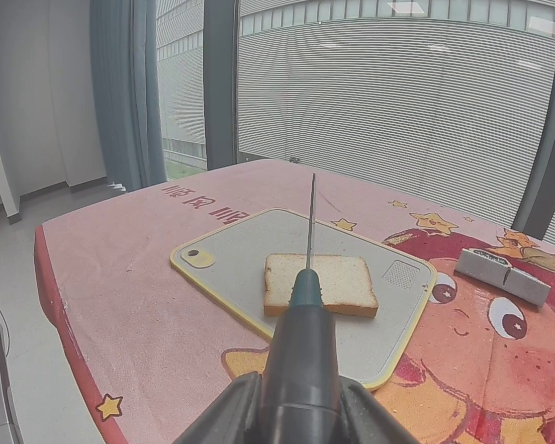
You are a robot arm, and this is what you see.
<question>Distance to the spot at pixel column 422, row 52 exceeds distance to the grey knife holder seen at column 503, row 275 by how much, in m?</question>
<answer>0.494 metres.</answer>
<question>depth check: the toasted bread slice seen at column 348, row 285 beyond the spot at pixel column 360, row 207? (Y/N)</question>
<answer>N.</answer>
<question>For this photo, is the spot at pixel column 194, row 338 or the spot at pixel column 467, row 108 closer to the camera?</question>
<answer>The spot at pixel column 194, row 338.</answer>
